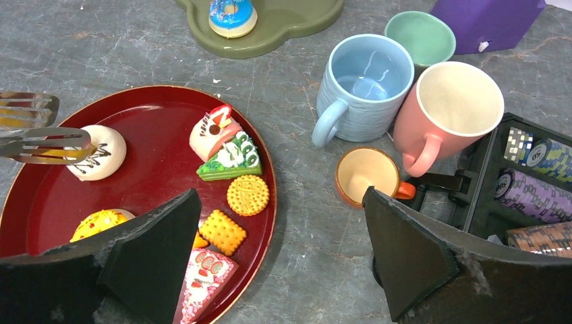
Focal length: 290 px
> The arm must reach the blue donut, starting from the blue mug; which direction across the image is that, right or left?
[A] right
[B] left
B
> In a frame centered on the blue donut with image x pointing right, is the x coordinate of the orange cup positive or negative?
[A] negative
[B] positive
B
